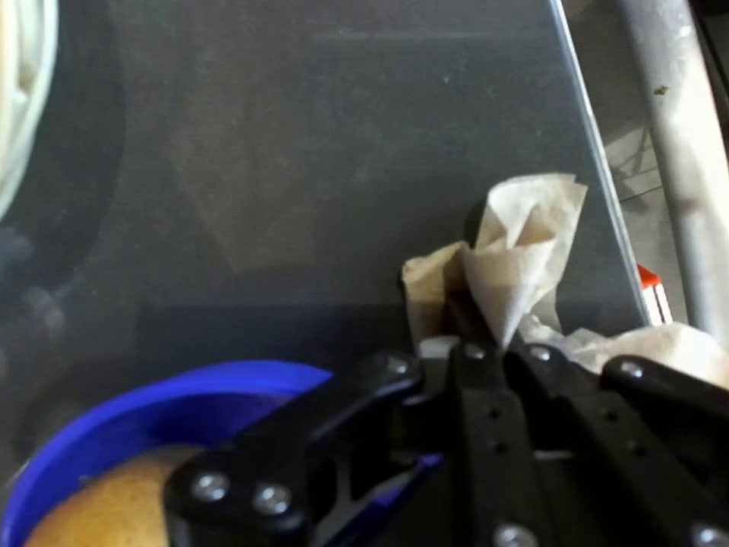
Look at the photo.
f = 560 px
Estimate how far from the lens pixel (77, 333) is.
around 183 millimeters
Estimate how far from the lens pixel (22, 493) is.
around 128 millimeters
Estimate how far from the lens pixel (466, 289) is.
around 157 millimeters
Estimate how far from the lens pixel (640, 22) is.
around 221 millimeters
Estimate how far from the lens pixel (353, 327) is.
around 175 millimeters
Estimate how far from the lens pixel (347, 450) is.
around 104 millimeters
